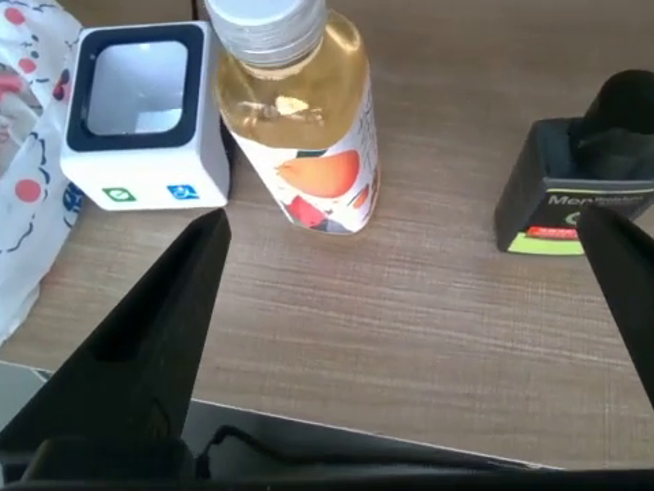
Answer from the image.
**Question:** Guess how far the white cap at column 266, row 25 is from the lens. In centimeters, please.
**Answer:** I'd say 13.9 centimeters.

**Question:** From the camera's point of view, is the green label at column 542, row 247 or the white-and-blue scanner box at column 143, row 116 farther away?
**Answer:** The more distant is the white-and-blue scanner box.

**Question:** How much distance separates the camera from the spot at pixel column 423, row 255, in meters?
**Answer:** Roughly 0.295 meters.

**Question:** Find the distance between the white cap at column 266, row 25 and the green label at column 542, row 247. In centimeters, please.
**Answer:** Roughly 20.5 centimeters in a straight line.

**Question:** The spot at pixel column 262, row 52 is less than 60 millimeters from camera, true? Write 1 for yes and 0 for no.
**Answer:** 0

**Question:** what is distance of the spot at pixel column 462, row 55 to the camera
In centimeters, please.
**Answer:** I'd estimate 35.3 centimeters.

